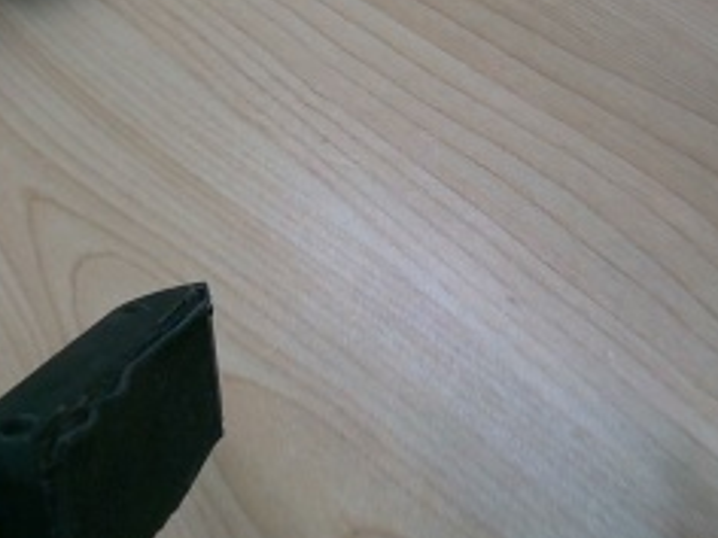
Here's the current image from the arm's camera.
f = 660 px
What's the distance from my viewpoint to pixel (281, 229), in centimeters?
Close to 17.0 cm.
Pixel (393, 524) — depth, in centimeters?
Estimated at 13.0 cm.
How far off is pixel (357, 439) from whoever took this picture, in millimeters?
Estimated at 140 mm.
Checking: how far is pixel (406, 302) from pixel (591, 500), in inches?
Close to 2.3 in.
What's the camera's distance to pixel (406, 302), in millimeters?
About 153 mm.
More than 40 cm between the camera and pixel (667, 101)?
No
